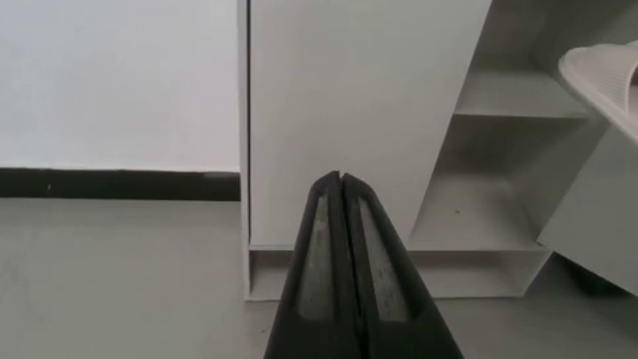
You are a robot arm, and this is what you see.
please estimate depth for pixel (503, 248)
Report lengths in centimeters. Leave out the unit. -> 78.7
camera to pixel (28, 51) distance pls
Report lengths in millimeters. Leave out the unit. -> 753
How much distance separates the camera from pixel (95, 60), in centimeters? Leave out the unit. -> 77.7
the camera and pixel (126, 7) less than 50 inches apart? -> Yes
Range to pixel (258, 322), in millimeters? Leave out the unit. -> 786
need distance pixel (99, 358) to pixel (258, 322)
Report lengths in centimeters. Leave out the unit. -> 27.8
